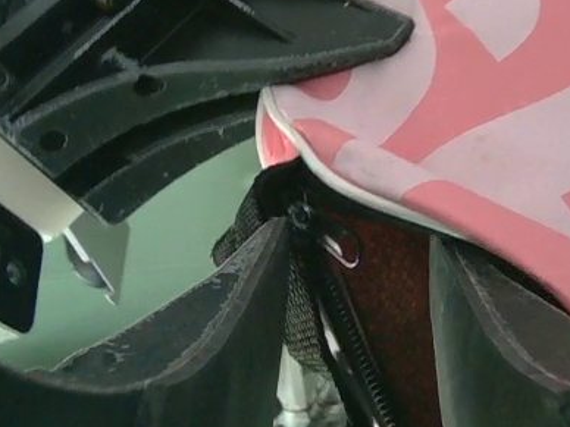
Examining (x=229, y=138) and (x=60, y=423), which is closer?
(x=60, y=423)

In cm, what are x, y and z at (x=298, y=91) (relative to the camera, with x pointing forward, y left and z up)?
(18.1, -0.4, 3.5)

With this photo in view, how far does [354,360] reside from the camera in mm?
163

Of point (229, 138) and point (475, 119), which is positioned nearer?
point (475, 119)

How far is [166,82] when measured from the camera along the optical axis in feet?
0.612

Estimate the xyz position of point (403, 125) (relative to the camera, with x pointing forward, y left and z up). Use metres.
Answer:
(0.171, -0.033, 0.024)

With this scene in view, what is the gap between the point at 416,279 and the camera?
162 millimetres

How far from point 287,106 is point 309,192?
2.5 centimetres

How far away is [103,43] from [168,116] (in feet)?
0.095

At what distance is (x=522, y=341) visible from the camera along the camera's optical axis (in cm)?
7.7

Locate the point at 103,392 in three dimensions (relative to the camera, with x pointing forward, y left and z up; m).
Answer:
(0.045, 0.012, -0.012)

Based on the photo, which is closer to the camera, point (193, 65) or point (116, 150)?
point (193, 65)

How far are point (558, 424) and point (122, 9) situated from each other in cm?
18.3

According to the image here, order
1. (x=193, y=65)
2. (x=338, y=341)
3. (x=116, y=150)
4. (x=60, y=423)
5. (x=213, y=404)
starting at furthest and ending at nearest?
(x=116, y=150)
(x=193, y=65)
(x=338, y=341)
(x=213, y=404)
(x=60, y=423)

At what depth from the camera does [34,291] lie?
22.9 cm

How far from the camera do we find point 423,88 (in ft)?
0.581

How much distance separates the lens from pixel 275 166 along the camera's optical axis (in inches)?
7.04

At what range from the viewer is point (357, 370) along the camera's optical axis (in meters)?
0.163

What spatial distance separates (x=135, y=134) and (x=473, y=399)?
0.150 metres

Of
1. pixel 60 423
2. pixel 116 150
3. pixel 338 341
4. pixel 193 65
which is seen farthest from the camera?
pixel 116 150

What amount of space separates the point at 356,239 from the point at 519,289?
0.072 meters

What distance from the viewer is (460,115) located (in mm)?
172

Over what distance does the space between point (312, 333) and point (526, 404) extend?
0.112 metres
